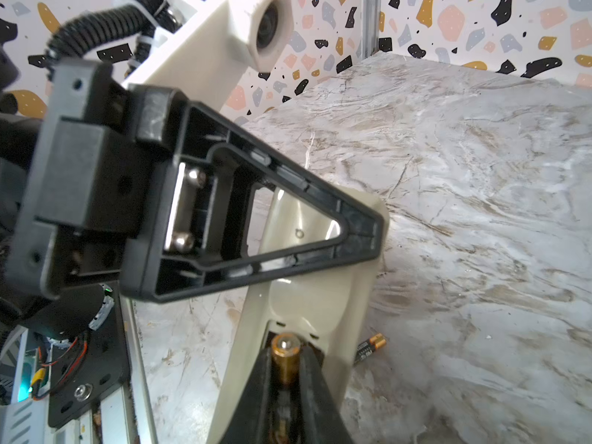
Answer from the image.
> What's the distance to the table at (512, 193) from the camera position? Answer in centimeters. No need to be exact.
30cm
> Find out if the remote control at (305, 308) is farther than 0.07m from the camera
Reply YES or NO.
YES
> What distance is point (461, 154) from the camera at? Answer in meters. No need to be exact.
0.36m
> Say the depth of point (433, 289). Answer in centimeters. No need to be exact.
25cm
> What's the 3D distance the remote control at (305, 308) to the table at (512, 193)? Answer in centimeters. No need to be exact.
33cm
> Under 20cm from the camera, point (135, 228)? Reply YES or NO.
YES
